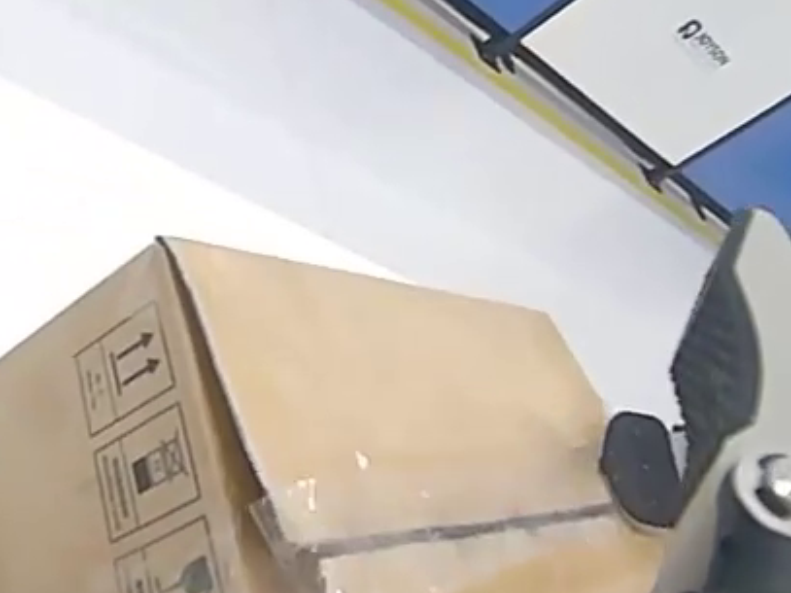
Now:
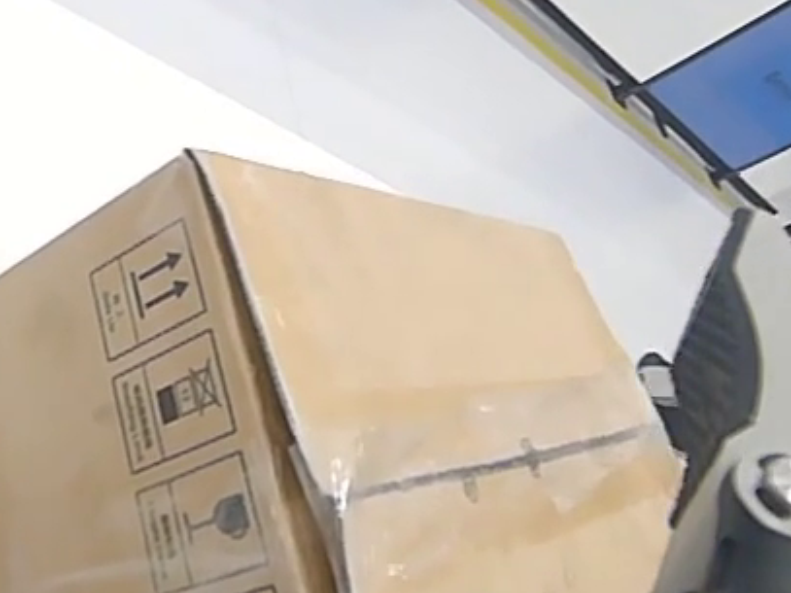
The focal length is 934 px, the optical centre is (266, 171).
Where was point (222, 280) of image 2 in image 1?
[190, 356]
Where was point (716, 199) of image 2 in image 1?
hidden
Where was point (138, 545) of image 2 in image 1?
out of view
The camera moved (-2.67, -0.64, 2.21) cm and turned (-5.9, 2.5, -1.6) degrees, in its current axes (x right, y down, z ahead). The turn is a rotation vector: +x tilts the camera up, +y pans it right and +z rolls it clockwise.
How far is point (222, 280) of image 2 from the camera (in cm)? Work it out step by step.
In image 1: (190, 356)
Lens distortion: small
With the camera's turn undone = (190, 356) rotated by (5.9, -2.5, 1.6) degrees = (146, 256)
Parallax in x = 146 − 222 = -76 px
Pixels from centre = 146 − 266 = -120 px
Depth = (focal length × move right − pixels from centre × move ahead) / parallax = (934 × (-2.67) − (-120) × 2.21) / (-76) = (-2493.78 − (-265.2)) / (-76) = -2228.58 / (-76) = 29.3 cm
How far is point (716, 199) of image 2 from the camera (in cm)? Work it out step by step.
In image 1: hidden, so can't triangulate
Depth by eye ≈ 473.3 cm
